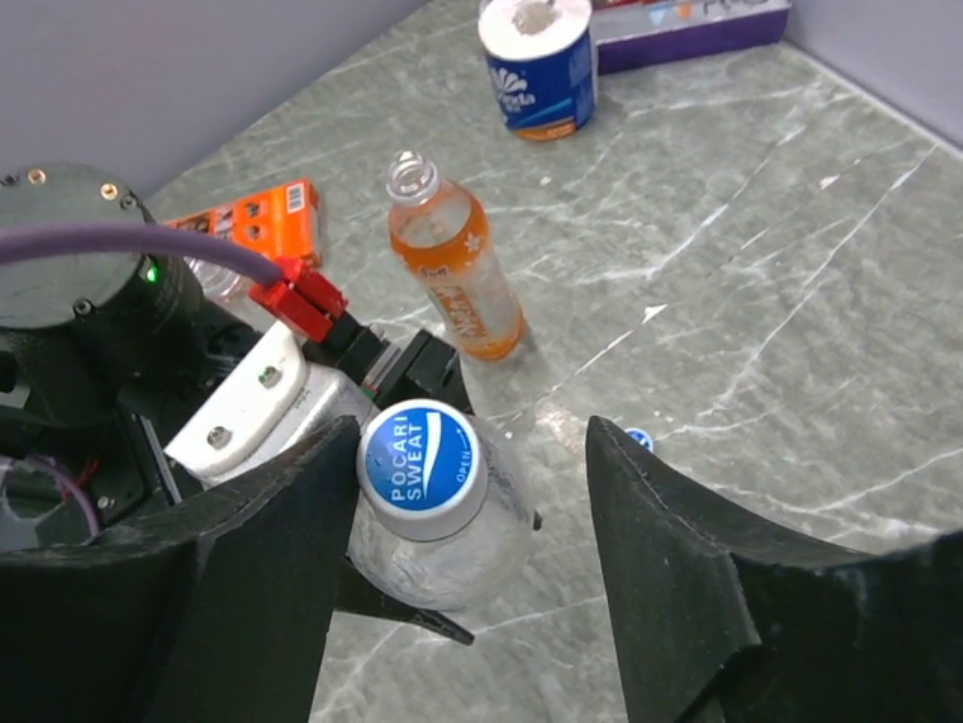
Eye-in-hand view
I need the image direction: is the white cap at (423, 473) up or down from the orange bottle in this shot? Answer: Down.
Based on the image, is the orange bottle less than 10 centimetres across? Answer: Yes.
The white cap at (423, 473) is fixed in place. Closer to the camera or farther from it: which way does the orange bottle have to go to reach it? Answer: Closer.
